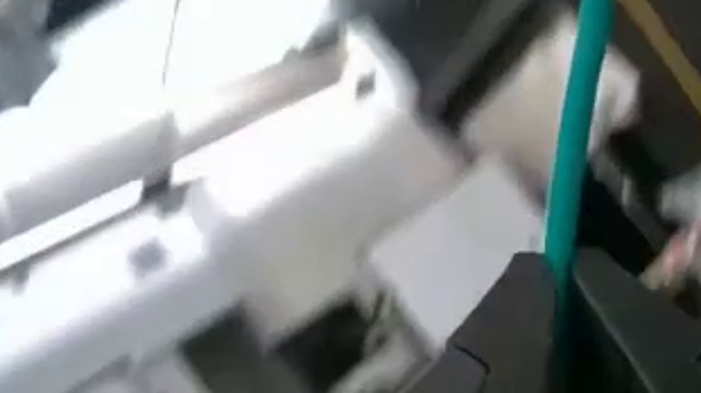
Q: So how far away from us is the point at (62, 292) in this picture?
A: It's 13.5ft away.
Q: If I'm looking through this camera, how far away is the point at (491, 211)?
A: Roughly 15.3ft.
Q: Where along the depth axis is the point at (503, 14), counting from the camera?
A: About 14.3ft from the camera.
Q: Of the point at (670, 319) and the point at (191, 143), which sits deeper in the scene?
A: I think the point at (191, 143).
